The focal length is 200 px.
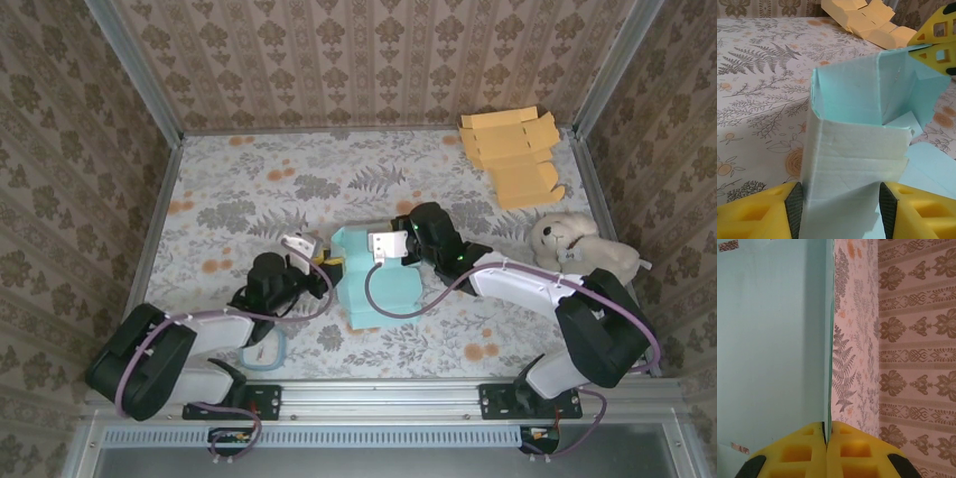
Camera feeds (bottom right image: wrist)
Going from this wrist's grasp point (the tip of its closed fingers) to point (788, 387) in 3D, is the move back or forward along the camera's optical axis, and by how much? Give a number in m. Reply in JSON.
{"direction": "forward", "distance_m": 0.038}

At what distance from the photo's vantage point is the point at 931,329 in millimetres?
478

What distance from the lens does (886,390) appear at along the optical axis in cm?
53.0

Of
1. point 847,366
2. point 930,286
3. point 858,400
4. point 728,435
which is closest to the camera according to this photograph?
point 728,435

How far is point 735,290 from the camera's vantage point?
147 millimetres

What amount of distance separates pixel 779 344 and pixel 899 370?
0.433 m

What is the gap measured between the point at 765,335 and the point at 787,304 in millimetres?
30

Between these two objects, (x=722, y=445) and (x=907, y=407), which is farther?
(x=907, y=407)

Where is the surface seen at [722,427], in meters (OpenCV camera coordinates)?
(-0.100, 0.061, 0.162)

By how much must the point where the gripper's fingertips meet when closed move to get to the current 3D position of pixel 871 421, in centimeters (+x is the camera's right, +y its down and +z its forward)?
(8.5, 11.1, 36.6)

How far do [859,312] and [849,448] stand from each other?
376mm

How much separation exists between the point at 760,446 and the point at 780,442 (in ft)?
0.304

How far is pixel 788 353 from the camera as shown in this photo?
5.09 inches

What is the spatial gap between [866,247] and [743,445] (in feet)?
1.542

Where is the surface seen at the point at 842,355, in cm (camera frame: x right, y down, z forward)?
(1.1, -0.6, 35.8)

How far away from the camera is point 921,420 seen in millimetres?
480

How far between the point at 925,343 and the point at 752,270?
17.43 inches

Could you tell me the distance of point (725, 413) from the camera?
0.159m

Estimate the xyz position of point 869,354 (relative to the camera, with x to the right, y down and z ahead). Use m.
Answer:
(0.076, -0.009, 0.458)

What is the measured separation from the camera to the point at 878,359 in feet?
1.651

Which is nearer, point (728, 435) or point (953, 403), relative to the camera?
point (728, 435)

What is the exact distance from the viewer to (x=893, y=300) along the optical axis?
0.531 meters

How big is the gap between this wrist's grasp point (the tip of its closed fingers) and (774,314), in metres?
0.086

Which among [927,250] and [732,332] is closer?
[732,332]

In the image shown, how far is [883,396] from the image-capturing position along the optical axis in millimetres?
533

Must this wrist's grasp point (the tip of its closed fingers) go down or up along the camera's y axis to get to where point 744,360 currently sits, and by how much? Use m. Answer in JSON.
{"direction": "up", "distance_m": 0.034}

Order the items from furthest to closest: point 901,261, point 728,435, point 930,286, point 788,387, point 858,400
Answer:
1. point 901,261
2. point 930,286
3. point 858,400
4. point 728,435
5. point 788,387
